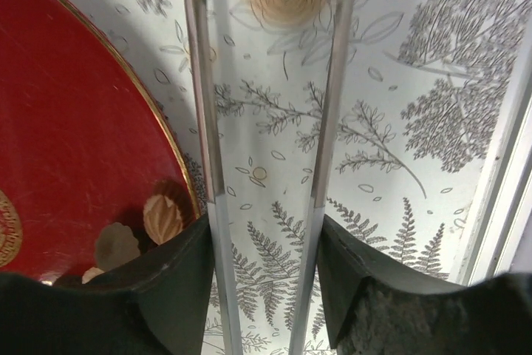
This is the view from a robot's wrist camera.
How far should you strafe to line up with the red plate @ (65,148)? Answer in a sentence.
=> The left-right offset of the red plate @ (65,148) with respect to the end effector is 0.107 metres left.
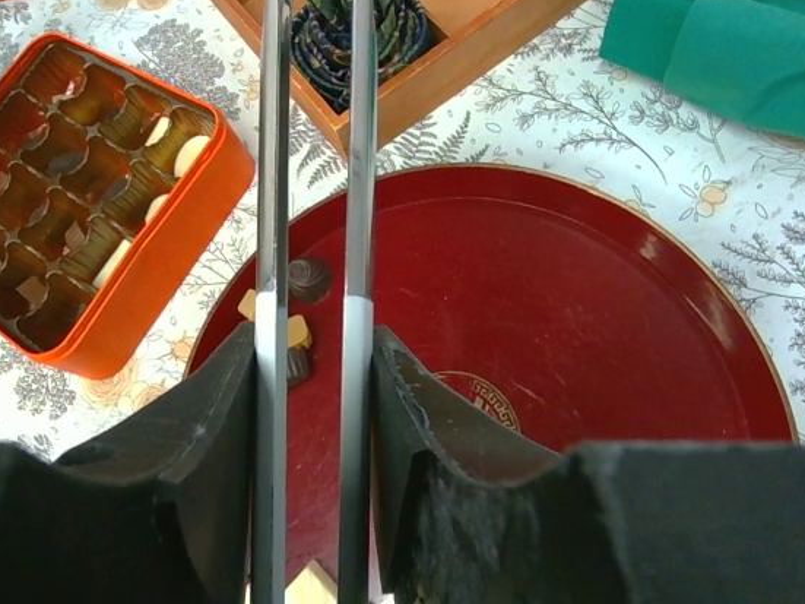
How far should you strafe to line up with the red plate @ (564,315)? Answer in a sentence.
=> The left-right offset of the red plate @ (564,315) with respect to the end effector is 0.133 metres right.
